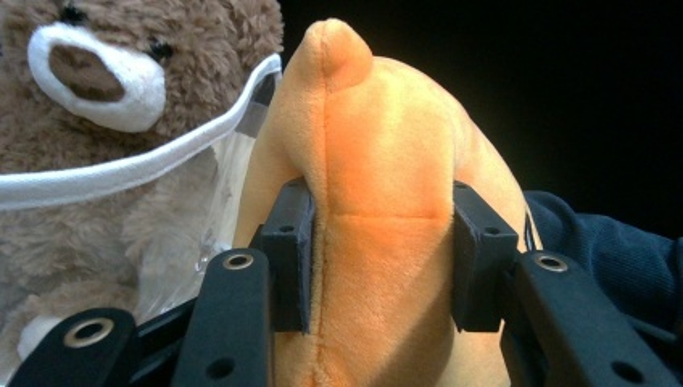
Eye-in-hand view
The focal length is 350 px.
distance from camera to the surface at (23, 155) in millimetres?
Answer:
193 millimeters.
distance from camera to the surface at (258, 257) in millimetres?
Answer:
73 millimeters.
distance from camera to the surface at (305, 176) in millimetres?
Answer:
95 millimeters.
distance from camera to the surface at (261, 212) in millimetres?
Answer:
111 millimeters.
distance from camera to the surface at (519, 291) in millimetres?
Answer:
70 millimeters.
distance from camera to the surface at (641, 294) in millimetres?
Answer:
360 millimeters.
